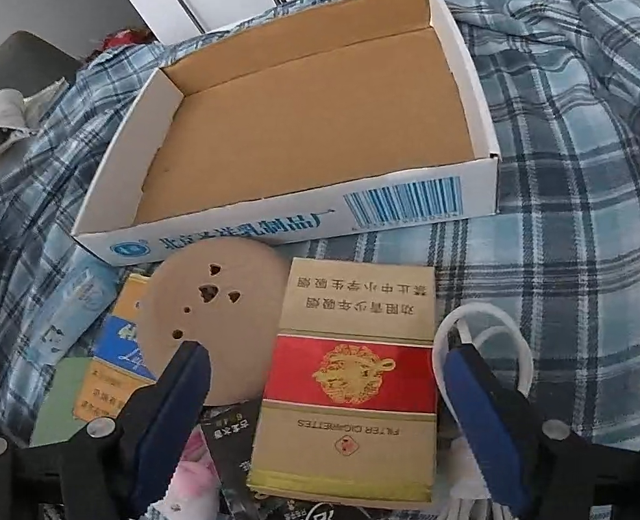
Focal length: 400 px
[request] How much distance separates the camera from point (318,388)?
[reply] 11.8 cm
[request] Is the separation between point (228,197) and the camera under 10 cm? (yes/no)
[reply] no
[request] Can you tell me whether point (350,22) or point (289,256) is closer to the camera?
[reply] point (289,256)
